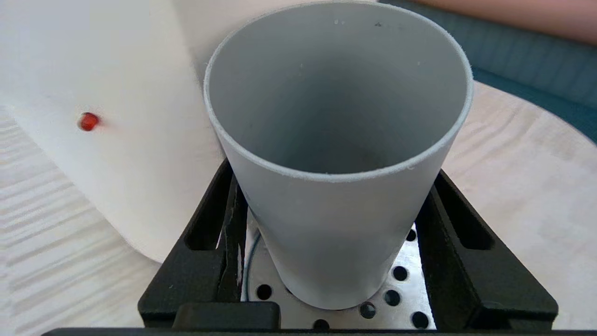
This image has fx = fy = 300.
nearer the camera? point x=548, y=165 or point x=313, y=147 point x=313, y=147
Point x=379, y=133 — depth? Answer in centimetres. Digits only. 13.0
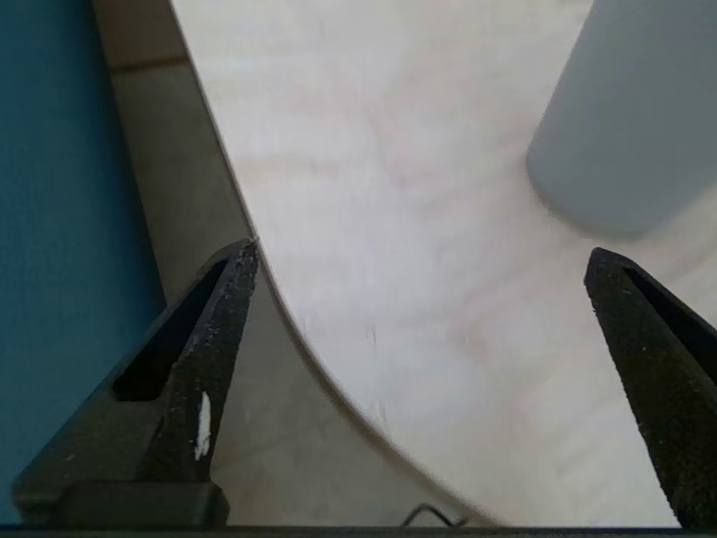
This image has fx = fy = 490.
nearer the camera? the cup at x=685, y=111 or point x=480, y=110 cup at x=685, y=111
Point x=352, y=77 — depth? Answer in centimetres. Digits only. 22.1
